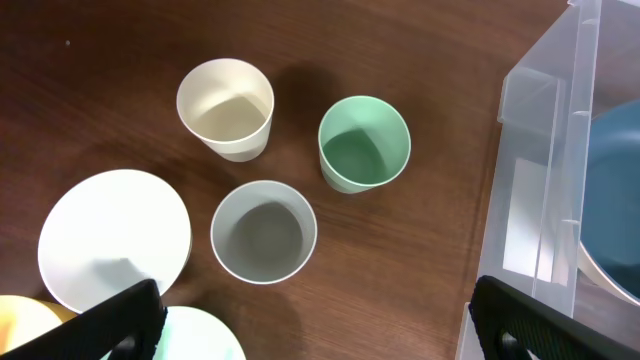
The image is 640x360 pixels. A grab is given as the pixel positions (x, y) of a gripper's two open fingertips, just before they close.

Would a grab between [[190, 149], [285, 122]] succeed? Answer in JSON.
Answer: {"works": true}

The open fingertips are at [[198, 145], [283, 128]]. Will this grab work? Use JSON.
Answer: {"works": true}

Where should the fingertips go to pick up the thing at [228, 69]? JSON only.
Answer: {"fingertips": [[199, 152], [281, 121]]}

